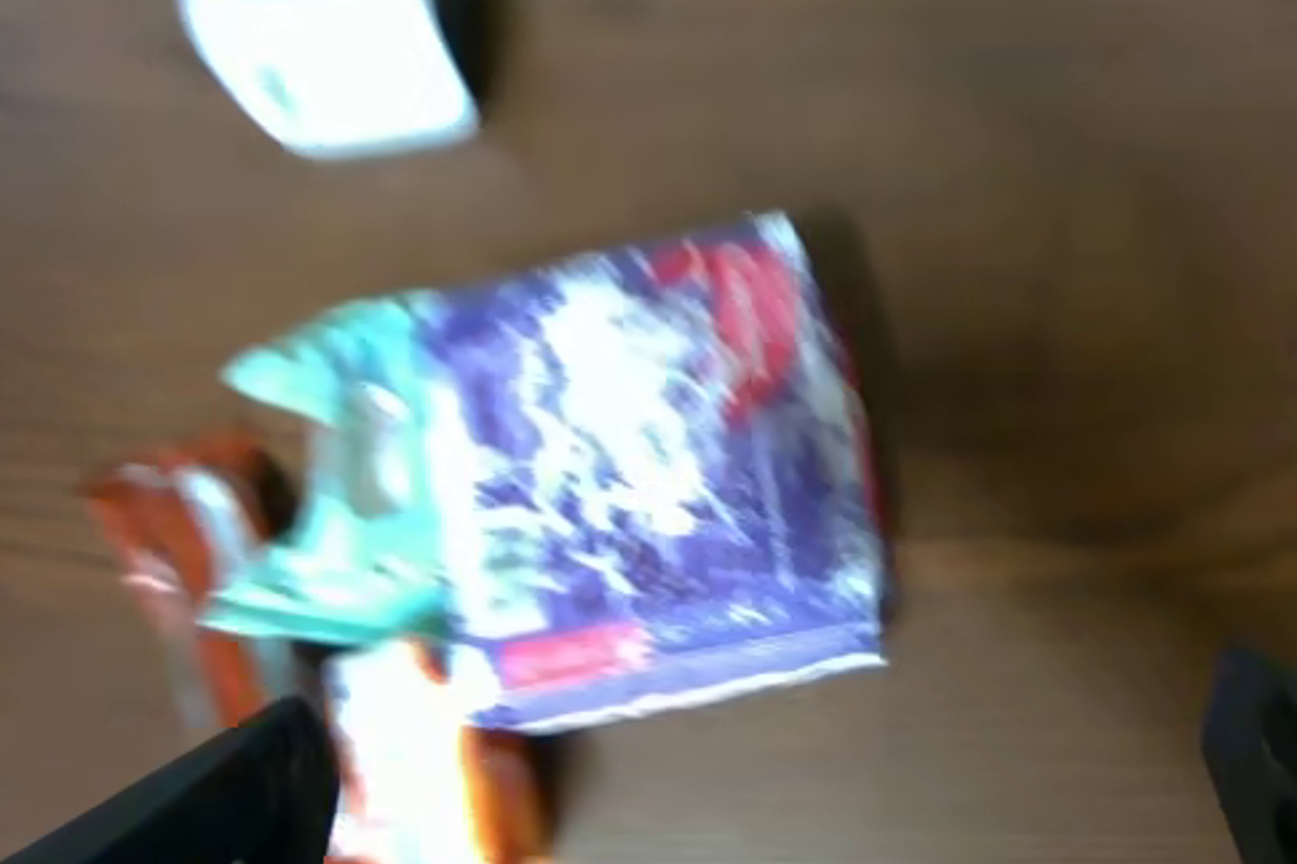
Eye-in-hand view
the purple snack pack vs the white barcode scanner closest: purple snack pack
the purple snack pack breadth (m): 0.117
